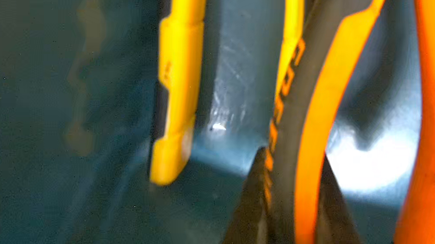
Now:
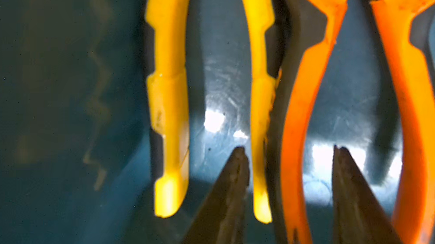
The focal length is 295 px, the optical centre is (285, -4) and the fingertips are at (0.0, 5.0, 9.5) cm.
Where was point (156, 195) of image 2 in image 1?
[154, 158]
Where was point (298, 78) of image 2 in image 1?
[331, 54]
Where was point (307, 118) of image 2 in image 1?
[336, 108]
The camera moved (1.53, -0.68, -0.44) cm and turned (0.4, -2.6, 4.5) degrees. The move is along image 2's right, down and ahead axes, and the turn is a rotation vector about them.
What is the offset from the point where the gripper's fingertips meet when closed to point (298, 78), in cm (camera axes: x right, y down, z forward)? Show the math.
Match in image 1: (331, 54)
Lens distortion: small
Corrected for the turn = (331, 54) rotated by (-0.4, 2.6, -4.5) degrees = (349, 52)
Disparity in x = 349 - 298 = 51 px
Pixels from centre = 349 - 285 = 64 px
Depth = (focal length × move right - pixels from centre × move ahead) / disparity = (295 × 1.53 - 64 × (-0.44)) / 51 = (451.35 - (-28.16)) / 51 = 479.51 / 51 = 9.4 cm
Right of the camera = (x - centre x) × depth / focal length = (298 - 285) × 9.4 / 295 = 0.4 cm
Down from the camera = (y - centre y) × depth / focal length = (78 - (-4)) × 9.4 / 295 = 2.6 cm
From the fingertips = (right, down, depth) - fingertips = (0.4, 2.6, 9.4) - (0.0, 5.0, 9.5) = (0.4, -2.4, -0.1) cm
Would the fingertips close on that exact spot? no
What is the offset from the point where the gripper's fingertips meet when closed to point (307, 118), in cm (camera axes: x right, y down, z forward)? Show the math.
Match in image 1: (336, 108)
Lens distortion: small
Corrected for the turn = (336, 108) rotated by (-0.4, 2.6, -4.5) degrees = (359, 107)
Disparity in x = 359 - 307 = 52 px
Pixels from centre = 359 - 285 = 74 px
Depth = (focal length × move right - pixels from centre × move ahead) / disparity = (295 × 1.53 - 74 × (-0.44)) / 52 = (451.35 - (-32.56)) / 52 = 483.91 / 52 = 9.3 cm
Right of the camera ≈ 0.7 cm
Down from the camera ≈ 3.6 cm
From the fingertips = (right, down, depth) - fingertips = (0.7, 3.6, 9.3) - (0.0, 5.0, 9.5) = (0.7, -1.4, -0.2) cm
Would the fingertips close on that exact spot? maybe
